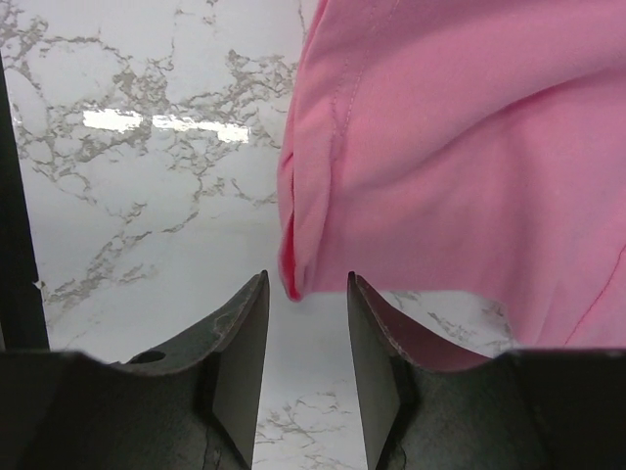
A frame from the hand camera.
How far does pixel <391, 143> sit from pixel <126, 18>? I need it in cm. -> Somewhere around 10.2 cm.
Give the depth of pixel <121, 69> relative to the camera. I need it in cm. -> Its depth is about 13.6 cm.
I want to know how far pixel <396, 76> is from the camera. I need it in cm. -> Roughly 13.2 cm from the viewpoint.
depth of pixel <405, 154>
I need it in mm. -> 138 mm.
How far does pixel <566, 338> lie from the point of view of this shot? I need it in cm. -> The camera is 16.2 cm from pixel <566, 338>.
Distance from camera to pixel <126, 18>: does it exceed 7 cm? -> Yes.
